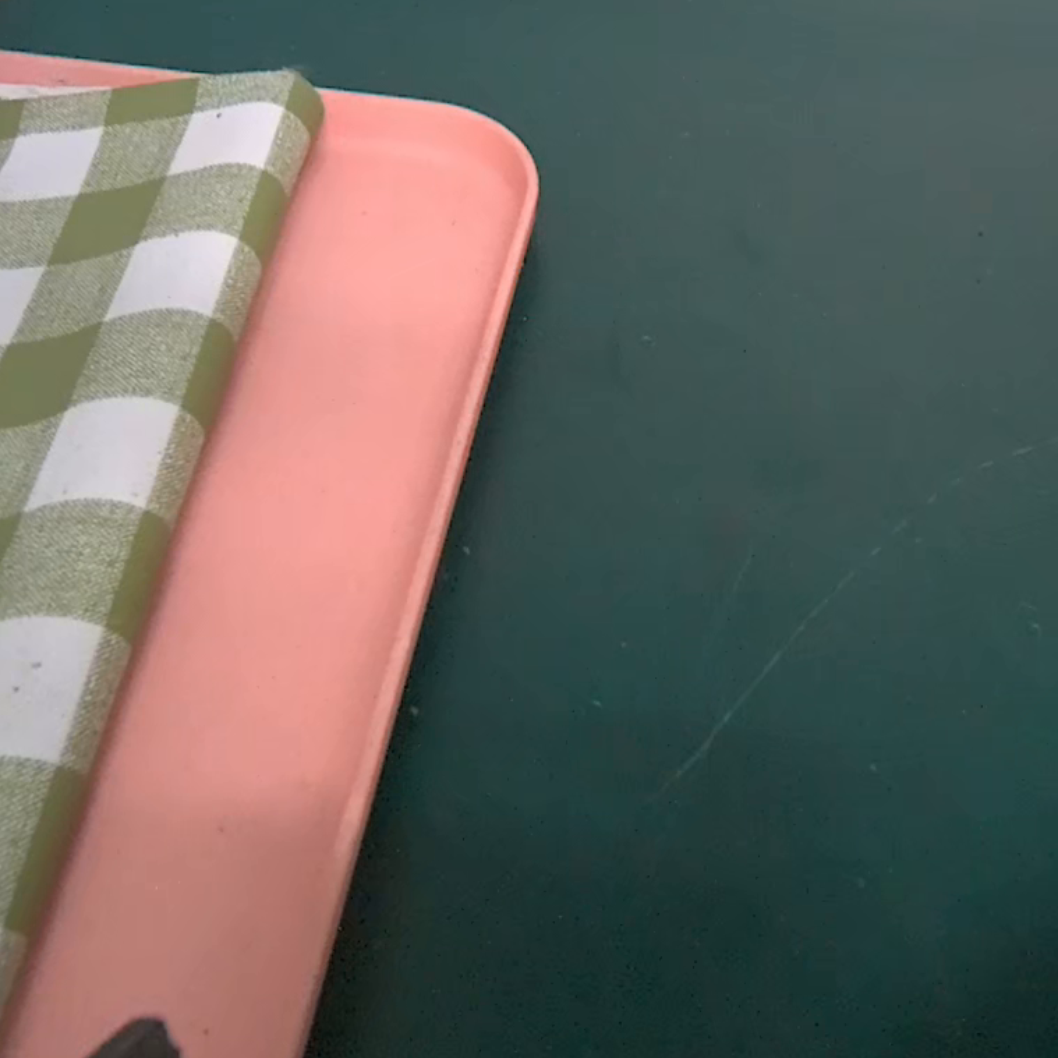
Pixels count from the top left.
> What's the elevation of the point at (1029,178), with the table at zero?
Its height is 0.0 in.
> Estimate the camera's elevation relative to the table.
It's 6.2 in up.
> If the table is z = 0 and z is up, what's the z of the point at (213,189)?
It's 0.7 in up.
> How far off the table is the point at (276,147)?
Its height is 0.7 in.
